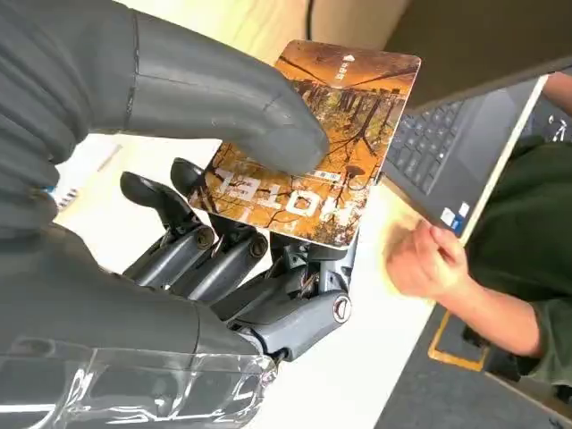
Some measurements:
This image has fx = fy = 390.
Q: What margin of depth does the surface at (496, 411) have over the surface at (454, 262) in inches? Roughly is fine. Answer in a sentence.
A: Along the optical axis, the surface at (496, 411) lies beyond the surface at (454, 262) by 67 inches.
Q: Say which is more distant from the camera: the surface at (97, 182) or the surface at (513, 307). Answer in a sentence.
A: Depth comparison of the surface at (97, 182) and the surface at (513, 307): the farther is the surface at (513, 307).
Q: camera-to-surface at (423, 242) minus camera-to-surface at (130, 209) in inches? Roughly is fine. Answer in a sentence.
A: Seen from the camera, the surface at (423, 242) lies further off than the surface at (130, 209) by about 4 inches.
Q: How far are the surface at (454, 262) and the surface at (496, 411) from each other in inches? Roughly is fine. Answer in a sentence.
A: The real-world distance between the surface at (454, 262) and the surface at (496, 411) is approximately 90 inches.
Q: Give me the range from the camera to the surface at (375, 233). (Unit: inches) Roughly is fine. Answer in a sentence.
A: The distance from the camera to the surface at (375, 233) is 17 inches.
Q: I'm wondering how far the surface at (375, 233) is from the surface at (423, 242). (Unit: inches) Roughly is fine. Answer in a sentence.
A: Measured in 3D, the distance from the surface at (423, 242) to the surface at (375, 233) is 2 inches.
